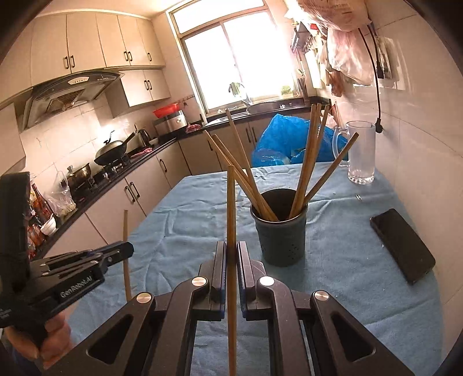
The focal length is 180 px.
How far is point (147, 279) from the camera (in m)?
0.307
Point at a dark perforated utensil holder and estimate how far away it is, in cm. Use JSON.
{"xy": [282, 237], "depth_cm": 22.4}
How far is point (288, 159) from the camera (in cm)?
77.7
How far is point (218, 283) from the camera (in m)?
0.077
